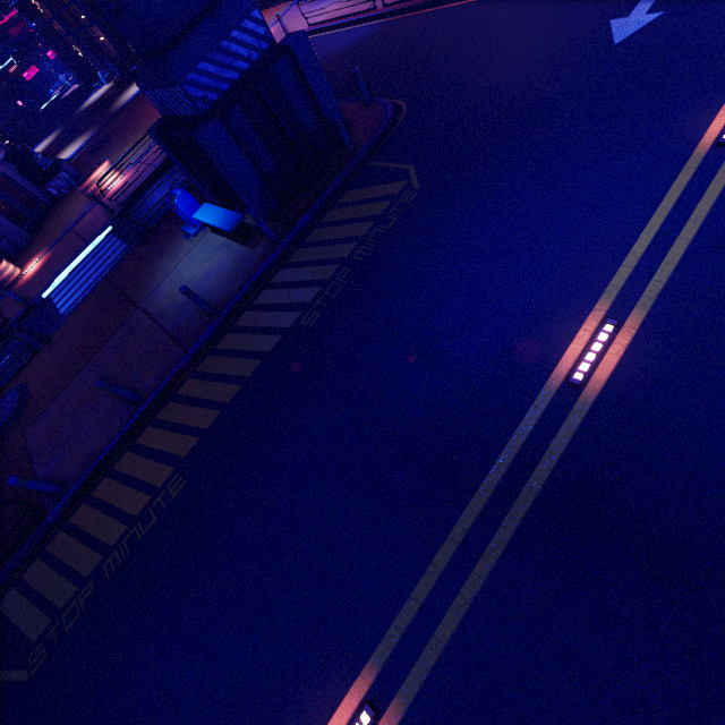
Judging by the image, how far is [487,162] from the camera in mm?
8414

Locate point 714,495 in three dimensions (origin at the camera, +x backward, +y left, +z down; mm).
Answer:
(-4156, -4033, 1526)

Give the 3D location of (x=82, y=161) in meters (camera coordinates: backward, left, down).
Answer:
(-25.47, 19.70, -14.13)

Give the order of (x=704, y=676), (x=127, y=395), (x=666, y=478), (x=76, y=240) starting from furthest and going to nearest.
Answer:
1. (x=76, y=240)
2. (x=127, y=395)
3. (x=666, y=478)
4. (x=704, y=676)

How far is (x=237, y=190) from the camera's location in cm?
1041

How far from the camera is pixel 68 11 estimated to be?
110 feet

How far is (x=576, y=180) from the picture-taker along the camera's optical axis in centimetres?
711

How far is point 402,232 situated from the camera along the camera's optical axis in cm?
847

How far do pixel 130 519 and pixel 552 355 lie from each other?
348 inches

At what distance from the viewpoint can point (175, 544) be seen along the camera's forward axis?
6.93 meters

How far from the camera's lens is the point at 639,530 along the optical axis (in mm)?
4277

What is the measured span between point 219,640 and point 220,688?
579 mm

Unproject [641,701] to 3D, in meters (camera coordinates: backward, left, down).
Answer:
(-3.66, -2.82, 3.42)

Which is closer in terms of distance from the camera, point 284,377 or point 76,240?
point 284,377

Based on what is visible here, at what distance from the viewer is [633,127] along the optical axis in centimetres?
715

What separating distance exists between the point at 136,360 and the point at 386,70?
12.9 m

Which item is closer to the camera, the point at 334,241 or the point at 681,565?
the point at 681,565

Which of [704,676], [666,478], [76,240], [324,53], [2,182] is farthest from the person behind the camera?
[2,182]

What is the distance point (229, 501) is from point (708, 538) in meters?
7.01

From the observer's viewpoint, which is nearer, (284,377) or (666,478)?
(666,478)

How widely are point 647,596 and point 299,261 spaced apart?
907 cm

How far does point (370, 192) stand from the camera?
9766 millimetres

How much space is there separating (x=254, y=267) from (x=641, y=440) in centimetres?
920
